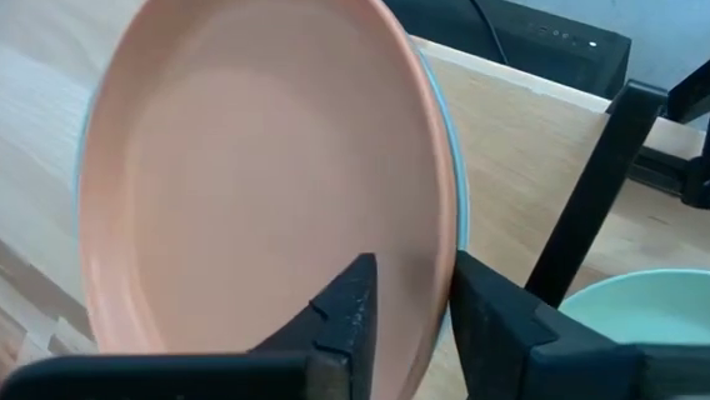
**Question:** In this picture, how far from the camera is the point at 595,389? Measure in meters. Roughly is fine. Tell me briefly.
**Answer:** 0.04 m.

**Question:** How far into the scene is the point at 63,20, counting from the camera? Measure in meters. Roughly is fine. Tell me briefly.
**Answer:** It's 0.26 m away.

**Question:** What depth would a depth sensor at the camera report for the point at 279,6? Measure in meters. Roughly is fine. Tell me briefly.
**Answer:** 0.15 m, roughly.

